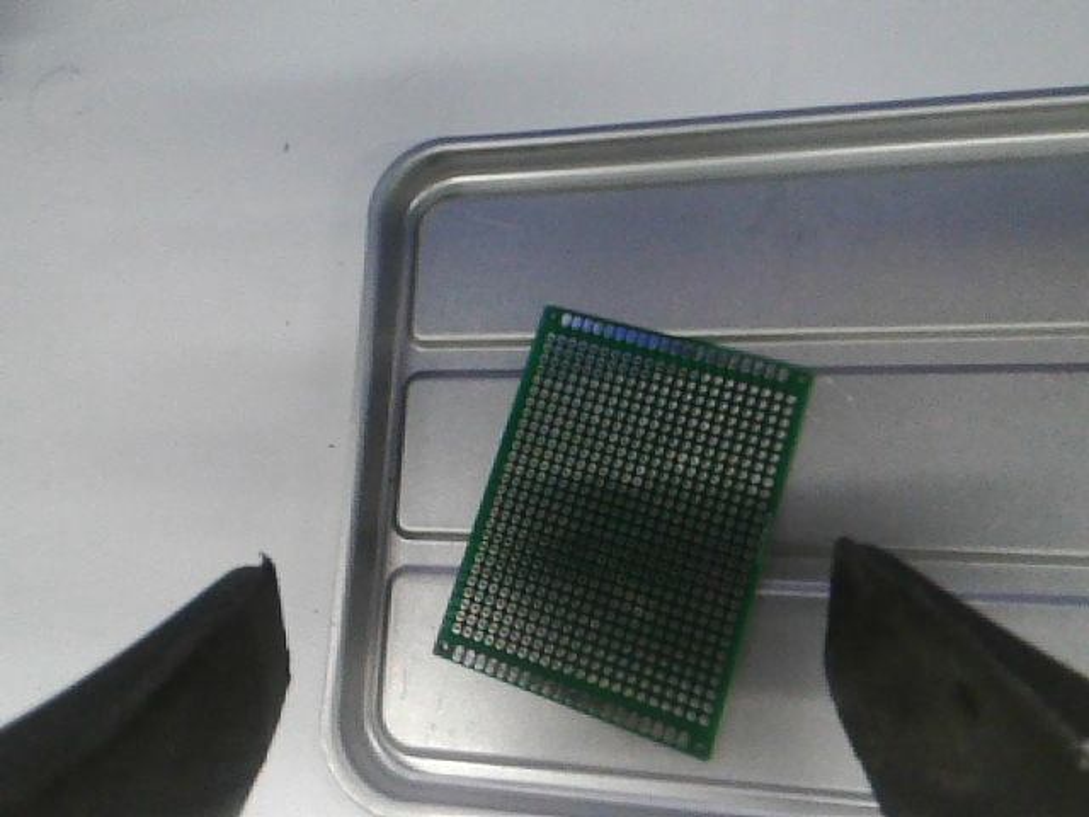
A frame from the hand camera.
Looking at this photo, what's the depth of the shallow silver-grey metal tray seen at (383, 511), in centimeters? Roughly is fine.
19 cm, roughly.
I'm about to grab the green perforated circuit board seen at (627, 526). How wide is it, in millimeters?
I'd say 61 mm.
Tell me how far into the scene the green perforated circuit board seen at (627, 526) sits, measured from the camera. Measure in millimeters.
179 mm.
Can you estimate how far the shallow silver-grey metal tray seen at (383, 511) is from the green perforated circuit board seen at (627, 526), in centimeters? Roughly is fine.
That's roughly 6 cm.
